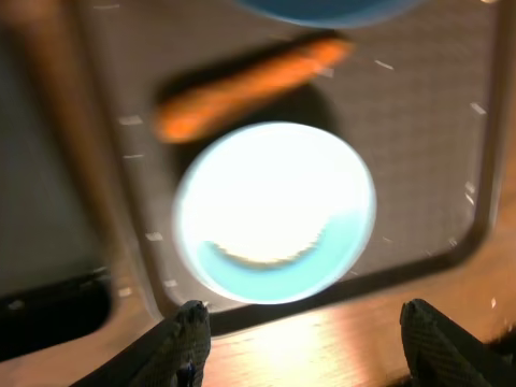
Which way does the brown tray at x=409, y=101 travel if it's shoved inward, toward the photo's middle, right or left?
left

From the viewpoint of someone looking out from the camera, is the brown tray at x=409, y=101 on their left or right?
right

